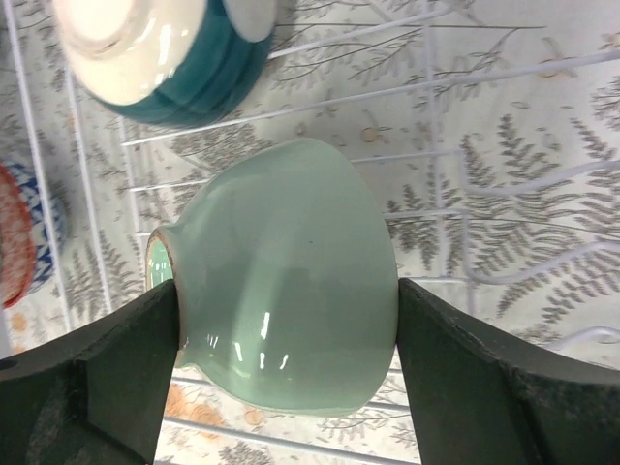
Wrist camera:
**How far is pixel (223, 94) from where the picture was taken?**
I'd estimate 20.7 centimetres.

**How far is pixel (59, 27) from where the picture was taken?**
I'd estimate 18.8 centimetres.

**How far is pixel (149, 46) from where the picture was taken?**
I'd estimate 17.6 centimetres.

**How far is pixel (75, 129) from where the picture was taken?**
I'd estimate 31.2 centimetres.

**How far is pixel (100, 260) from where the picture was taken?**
I'd estimate 32.5 centimetres.

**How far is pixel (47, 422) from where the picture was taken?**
I'd estimate 6.4 centimetres.

